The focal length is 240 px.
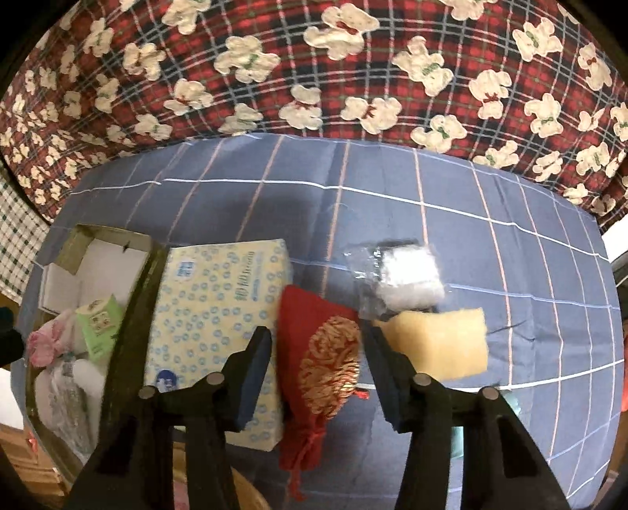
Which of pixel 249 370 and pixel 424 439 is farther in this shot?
pixel 249 370

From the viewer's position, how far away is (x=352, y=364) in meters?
0.128

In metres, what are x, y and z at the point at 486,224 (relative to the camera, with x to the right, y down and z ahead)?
(0.192, -0.051, 0.221)

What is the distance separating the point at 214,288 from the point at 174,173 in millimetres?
245

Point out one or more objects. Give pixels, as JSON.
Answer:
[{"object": "red plaid fabric", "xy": [275, 51]}]

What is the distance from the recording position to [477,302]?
18.2cm

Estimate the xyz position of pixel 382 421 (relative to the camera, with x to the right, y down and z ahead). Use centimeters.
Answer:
(4.7, 11.0, 14.6)

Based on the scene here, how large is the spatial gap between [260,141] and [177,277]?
0.232 metres

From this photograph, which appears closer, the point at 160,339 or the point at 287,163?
the point at 160,339

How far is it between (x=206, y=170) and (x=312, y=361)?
277 millimetres

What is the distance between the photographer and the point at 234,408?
6.6cm

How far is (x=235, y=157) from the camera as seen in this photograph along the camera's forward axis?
0.916ft

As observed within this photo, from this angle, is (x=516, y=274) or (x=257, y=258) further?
(x=516, y=274)

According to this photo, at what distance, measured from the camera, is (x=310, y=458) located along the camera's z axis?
114 millimetres

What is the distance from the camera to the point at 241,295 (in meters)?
0.136

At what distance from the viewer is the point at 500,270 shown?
0.195 metres

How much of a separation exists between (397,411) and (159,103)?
410 mm

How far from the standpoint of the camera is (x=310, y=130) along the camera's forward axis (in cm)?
29.5
